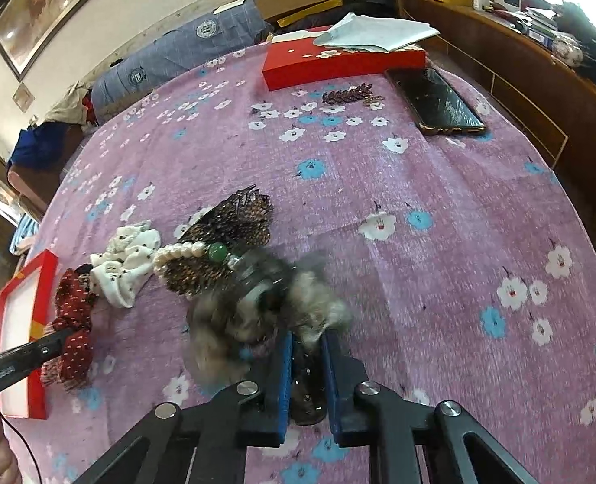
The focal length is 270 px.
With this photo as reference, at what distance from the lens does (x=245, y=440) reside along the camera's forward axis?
0.06 metres

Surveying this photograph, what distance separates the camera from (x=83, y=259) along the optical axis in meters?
0.27

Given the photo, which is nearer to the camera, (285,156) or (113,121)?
(285,156)

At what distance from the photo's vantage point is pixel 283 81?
334 millimetres

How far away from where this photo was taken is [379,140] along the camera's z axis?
0.23 meters

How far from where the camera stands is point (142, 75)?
4.187 ft

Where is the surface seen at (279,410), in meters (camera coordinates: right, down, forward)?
(-0.006, 0.049, 0.067)

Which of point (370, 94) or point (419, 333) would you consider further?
point (370, 94)

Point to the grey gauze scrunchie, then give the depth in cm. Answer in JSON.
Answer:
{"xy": [265, 311], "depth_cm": 12.0}

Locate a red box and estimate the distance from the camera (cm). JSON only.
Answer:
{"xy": [343, 66], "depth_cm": 31.0}

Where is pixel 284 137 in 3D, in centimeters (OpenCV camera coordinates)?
(-1.4, -11.3, 27.2)

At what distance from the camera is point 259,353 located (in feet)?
0.40

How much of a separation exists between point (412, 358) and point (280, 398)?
10.0 cm

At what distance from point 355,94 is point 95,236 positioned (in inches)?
15.17

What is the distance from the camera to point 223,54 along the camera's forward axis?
3.991 ft

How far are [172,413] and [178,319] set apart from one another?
0.14 metres

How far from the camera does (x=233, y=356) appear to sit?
0.12 metres

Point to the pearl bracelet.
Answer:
(187, 252)

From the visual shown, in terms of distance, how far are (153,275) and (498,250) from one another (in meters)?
0.29

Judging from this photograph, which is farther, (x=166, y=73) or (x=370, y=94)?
(x=166, y=73)

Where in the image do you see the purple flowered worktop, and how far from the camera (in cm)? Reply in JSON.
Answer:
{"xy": [438, 228], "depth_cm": 17.4}

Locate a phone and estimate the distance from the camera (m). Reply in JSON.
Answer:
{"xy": [436, 101], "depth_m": 0.245}
